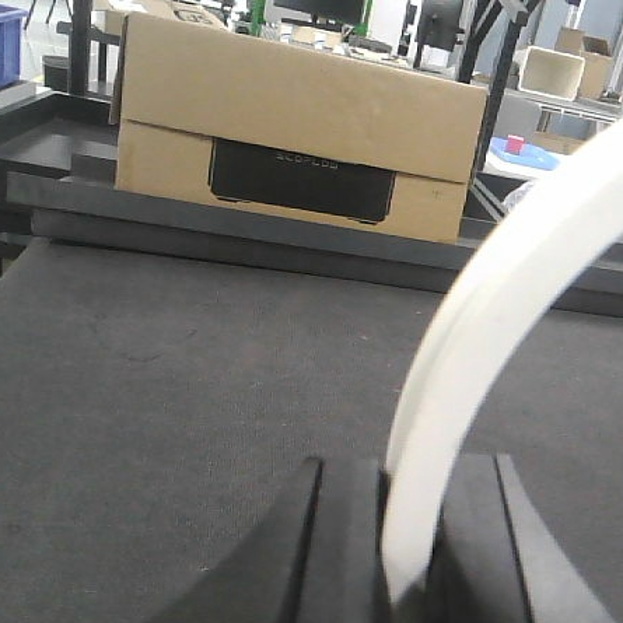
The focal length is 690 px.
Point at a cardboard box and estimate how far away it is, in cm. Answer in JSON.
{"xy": [328, 139], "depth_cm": 89.7}
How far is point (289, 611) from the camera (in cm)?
7.4
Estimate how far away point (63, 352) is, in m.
0.665
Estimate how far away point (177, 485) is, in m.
0.535
